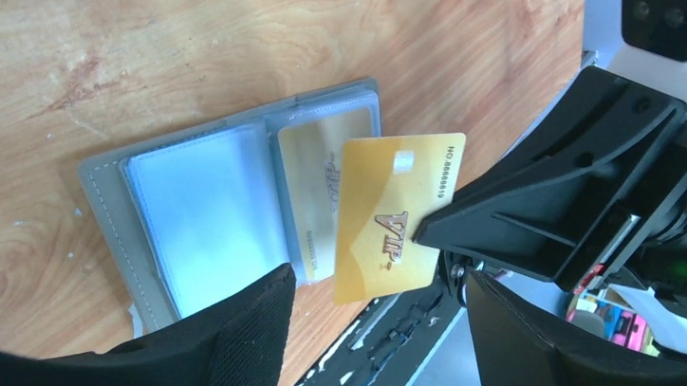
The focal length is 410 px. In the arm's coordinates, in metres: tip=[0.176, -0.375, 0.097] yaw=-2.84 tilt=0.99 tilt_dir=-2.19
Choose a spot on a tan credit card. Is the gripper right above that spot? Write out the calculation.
Tan credit card: pixel (399, 170)
Going straight down, the gripper lands at: (262, 226)
Offset right in the picture ≈ 0.026 m
Offset up in the picture ≈ 0.032 m
Picture right, in the arm's axes = (cos(yaw), sin(yaw)) = (cos(-2.84), sin(-2.84)) = (-0.955, -0.297)
Picture up, in the arm's axes = (-sin(yaw), cos(yaw)) = (0.297, -0.955)
Move = offset right × picture right + offset up × picture up = 0.026 × (-0.955, -0.297) + 0.032 × (0.297, -0.955) = (-0.015, -0.038) m
Goal = tip + move = (0.176, -0.375) + (-0.015, -0.038) = (0.161, -0.413) m
Length of the move = √((-0.015)² + (-0.038)²) = 0.041 m
Lined up (within 0.02 m)? 0.041 ≥ 0.02, so no
